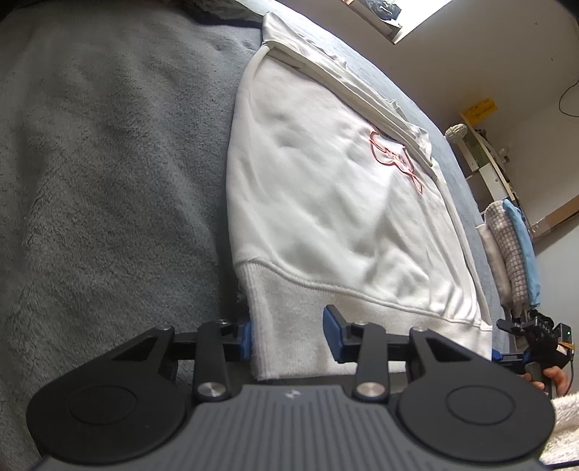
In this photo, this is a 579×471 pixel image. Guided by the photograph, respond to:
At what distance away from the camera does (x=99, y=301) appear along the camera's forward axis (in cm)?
9.9

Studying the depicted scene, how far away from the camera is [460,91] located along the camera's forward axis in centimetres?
137.7

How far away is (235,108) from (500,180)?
1.647 metres

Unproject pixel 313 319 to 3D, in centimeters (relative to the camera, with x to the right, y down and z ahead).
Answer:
(1.4, 4.3, 16.0)

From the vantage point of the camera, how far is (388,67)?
1.365 metres

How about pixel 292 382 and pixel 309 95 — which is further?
pixel 309 95

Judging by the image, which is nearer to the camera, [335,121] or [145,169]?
[145,169]

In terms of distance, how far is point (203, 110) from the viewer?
0.615ft

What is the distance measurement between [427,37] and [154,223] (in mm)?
1875

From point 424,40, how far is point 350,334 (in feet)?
6.152

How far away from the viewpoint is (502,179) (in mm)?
1184

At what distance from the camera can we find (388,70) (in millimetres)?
1379

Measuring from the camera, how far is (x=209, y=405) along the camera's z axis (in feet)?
0.180

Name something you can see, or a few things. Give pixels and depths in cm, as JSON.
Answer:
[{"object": "grey fleece blanket", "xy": [109, 163], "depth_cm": 12.5}, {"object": "white sweatshirt", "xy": [326, 203], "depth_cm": 22.3}]

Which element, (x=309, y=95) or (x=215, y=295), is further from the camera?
(x=309, y=95)

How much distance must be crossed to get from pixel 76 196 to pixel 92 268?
0.137ft

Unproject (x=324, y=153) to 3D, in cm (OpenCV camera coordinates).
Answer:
(3.3, -9.4, 25.5)

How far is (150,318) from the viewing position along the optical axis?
113 mm
